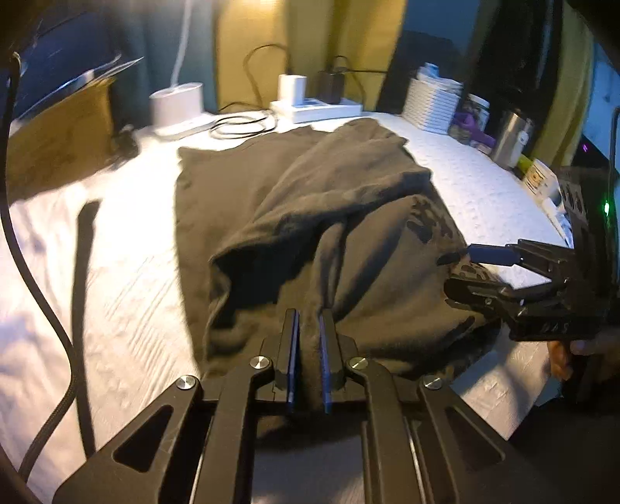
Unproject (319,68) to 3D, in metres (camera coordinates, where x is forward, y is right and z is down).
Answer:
(0.370, 0.021, -0.378)

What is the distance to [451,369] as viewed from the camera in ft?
0.390

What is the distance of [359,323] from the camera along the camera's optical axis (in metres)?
0.131

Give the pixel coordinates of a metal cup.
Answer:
[511, 137]

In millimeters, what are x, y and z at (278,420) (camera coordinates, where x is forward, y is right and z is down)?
(97, -15, 81)

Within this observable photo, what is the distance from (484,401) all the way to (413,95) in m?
0.598

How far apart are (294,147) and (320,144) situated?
0.102 feet

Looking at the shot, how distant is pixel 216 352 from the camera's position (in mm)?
122

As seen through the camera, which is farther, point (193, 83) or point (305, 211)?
point (193, 83)

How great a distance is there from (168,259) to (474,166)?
52.9 cm

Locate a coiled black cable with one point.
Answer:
(240, 126)

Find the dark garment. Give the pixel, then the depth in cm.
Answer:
[318, 217], 15.8 cm

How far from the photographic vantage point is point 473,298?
0.458ft

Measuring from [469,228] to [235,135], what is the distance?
349 mm

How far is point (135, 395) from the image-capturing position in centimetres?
9.7

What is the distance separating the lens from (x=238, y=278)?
138 millimetres

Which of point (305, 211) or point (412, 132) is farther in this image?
point (412, 132)

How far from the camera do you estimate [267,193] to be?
0.207 metres

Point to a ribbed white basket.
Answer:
(432,102)

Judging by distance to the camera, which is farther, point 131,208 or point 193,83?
point 193,83

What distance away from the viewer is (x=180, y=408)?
0.170ft
